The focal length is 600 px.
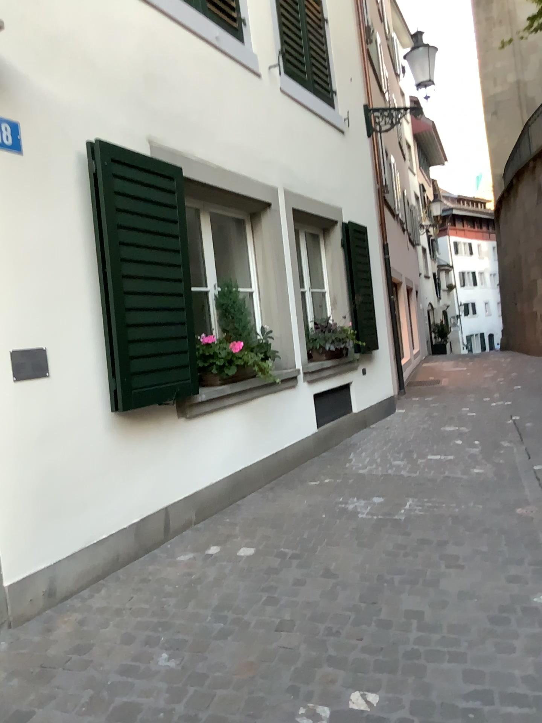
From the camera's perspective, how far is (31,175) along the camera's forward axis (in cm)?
298

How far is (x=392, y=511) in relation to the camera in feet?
12.8

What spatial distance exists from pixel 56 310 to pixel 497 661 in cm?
251

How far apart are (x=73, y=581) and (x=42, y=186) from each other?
2003mm

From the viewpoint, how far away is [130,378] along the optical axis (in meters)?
3.45

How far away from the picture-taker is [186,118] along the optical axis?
4254mm

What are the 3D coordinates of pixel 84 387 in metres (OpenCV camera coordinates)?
(-0.99, 0.18, 3.23)

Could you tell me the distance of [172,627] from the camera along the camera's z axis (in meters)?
2.61

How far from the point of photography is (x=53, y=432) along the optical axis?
3.01 m

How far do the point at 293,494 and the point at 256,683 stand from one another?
2.29m

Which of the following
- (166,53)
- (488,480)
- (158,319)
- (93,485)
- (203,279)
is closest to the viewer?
(93,485)

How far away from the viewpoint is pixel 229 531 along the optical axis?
3754 mm

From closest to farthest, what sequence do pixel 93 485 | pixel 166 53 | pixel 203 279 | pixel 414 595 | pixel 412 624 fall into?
1. pixel 412 624
2. pixel 414 595
3. pixel 93 485
4. pixel 166 53
5. pixel 203 279

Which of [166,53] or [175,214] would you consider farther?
[166,53]

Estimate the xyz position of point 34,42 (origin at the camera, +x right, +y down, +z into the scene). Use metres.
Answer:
(-1.21, -1.59, 3.08)

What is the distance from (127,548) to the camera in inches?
133

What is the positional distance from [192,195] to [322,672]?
3520mm

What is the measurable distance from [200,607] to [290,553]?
0.70 m

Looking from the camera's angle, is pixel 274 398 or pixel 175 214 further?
pixel 274 398

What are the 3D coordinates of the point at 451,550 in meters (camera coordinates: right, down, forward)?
(0.98, 1.06, 3.23)

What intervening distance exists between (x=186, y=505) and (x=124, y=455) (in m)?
0.68

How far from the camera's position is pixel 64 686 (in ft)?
7.35

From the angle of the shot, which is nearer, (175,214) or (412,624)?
(412,624)
